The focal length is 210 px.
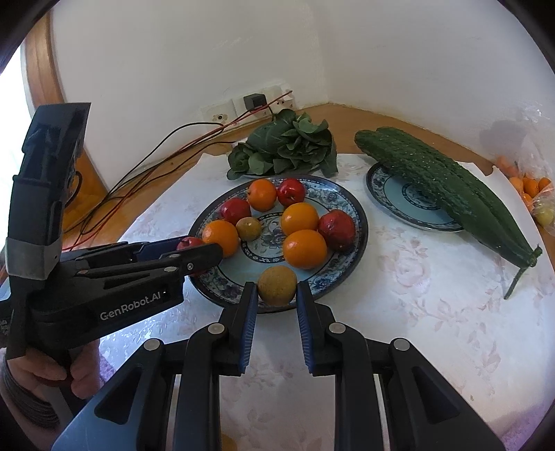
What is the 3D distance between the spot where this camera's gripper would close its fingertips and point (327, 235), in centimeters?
6.4

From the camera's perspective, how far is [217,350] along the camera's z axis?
7.0cm

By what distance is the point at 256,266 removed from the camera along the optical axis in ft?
0.614

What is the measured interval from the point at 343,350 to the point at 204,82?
612 mm

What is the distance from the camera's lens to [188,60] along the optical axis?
37.6 cm

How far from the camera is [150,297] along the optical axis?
0.084m

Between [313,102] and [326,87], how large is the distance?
0.260ft

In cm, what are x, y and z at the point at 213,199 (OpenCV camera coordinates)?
(-8.9, -4.7, 28.7)

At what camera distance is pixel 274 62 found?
477 millimetres

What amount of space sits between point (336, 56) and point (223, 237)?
2.157ft

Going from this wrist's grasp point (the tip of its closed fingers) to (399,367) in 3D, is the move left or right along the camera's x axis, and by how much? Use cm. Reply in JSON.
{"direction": "right", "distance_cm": 4.0}

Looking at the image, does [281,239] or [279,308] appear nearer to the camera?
[279,308]

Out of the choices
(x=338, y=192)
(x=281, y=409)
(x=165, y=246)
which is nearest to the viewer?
(x=281, y=409)

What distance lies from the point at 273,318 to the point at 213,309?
5.3 centimetres

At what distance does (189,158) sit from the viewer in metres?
0.450

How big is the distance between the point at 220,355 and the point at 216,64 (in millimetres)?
619

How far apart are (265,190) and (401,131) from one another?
21.6 cm

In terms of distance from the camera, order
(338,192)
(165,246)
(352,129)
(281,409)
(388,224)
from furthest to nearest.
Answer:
(352,129) > (338,192) > (388,224) > (165,246) > (281,409)

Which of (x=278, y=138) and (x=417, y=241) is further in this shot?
(x=278, y=138)

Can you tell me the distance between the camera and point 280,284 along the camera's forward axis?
11.3 centimetres

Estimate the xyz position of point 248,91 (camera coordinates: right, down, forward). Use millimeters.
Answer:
(-82, -399, 504)

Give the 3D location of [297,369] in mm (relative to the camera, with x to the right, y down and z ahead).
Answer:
(13, 91, 122)

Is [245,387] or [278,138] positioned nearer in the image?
[245,387]

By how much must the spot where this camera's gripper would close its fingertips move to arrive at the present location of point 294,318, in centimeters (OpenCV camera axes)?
(1.2, 2.7, 2.0)

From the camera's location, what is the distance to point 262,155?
279 mm

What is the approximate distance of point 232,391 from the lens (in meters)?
0.116

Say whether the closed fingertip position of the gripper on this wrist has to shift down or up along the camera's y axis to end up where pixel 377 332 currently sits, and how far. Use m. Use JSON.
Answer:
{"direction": "down", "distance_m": 0.034}
